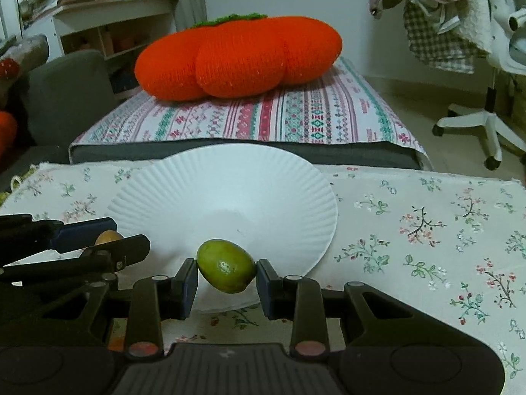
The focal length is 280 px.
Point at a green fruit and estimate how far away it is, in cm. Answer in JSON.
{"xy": [225, 265], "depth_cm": 13.1}
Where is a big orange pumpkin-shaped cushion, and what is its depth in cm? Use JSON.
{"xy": [238, 58], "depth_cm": 33.0}
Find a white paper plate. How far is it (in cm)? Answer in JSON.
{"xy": [265, 199], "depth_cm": 28.1}
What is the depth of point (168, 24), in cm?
154.5
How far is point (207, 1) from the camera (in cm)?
151.7
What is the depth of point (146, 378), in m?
0.046
